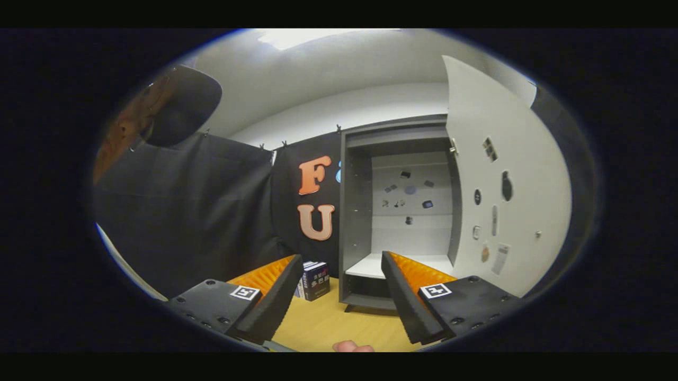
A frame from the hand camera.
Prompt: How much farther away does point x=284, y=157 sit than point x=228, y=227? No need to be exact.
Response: Compared with point x=228, y=227, point x=284, y=157 is farther from the lens by 0.4m.

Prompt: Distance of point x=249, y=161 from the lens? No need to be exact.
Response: The z-distance from the camera to point x=249, y=161 is 1.2m.

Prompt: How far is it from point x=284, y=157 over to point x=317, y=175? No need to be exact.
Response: The direct distance between point x=284, y=157 and point x=317, y=175 works out to 0.4m.

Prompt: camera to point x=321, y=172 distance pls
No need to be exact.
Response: Relative to the camera, point x=321, y=172 sits at a depth of 1.2m.

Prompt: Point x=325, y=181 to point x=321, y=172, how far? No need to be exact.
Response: The distance from point x=325, y=181 to point x=321, y=172 is 0.1m.

